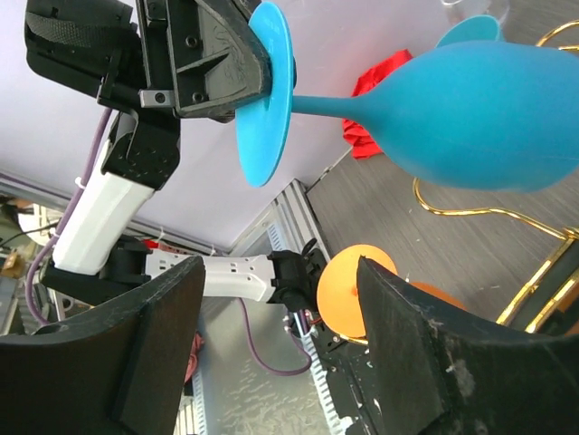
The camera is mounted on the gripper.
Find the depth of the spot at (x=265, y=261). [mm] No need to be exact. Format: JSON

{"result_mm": 579}

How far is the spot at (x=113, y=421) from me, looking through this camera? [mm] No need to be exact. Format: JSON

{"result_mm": 75}

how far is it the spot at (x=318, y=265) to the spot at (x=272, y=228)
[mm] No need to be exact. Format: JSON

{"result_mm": 206}

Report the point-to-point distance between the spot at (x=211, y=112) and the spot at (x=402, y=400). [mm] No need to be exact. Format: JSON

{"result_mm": 159}

